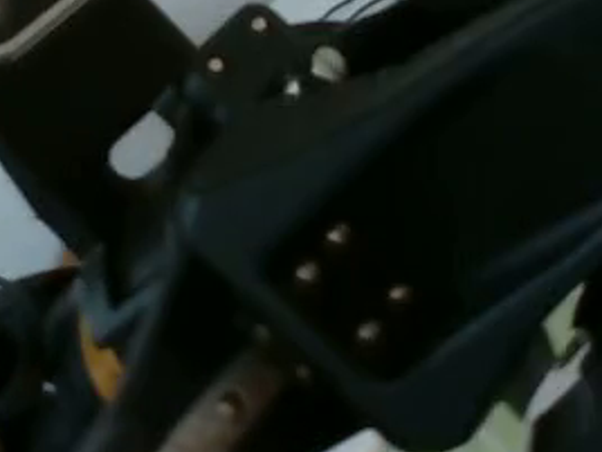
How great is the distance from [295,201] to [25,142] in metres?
0.080

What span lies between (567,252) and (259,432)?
0.060 meters

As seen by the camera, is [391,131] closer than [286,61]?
Yes

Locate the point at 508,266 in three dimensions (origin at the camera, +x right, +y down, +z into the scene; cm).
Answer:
(2.6, 0.5, 17.3)

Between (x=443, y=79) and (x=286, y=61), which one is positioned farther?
(x=286, y=61)

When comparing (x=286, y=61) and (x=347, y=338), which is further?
(x=286, y=61)

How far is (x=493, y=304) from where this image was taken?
0.177 metres

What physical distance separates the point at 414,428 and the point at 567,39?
60 millimetres

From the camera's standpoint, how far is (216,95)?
23.2cm

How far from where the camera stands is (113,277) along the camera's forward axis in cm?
22.7

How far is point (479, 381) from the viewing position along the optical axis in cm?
18.5

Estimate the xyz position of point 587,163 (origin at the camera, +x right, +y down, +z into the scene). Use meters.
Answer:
(0.034, -0.007, 0.165)

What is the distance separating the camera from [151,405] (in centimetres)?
20.5

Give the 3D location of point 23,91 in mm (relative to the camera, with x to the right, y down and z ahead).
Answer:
(-50, -24, 241)

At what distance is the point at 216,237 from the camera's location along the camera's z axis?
0.182 metres

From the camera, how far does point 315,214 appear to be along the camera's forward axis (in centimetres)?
17.7

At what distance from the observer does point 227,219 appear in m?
0.180

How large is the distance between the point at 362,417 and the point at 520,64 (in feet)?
0.201

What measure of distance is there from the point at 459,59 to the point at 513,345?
41 millimetres

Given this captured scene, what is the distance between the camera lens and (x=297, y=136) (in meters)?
0.176

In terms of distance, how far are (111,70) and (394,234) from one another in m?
0.093
